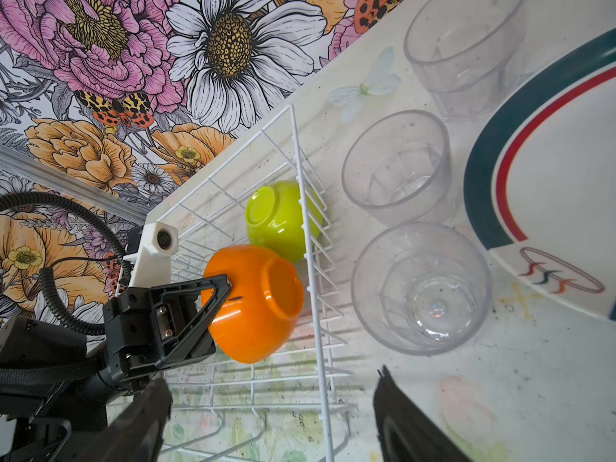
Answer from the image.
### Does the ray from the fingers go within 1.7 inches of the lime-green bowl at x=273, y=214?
Yes

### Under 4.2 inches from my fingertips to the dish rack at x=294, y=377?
No

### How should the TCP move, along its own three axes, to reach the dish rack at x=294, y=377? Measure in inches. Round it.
1 inch right; 7 inches down; 6 inches forward

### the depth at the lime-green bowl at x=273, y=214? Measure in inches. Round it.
12 inches

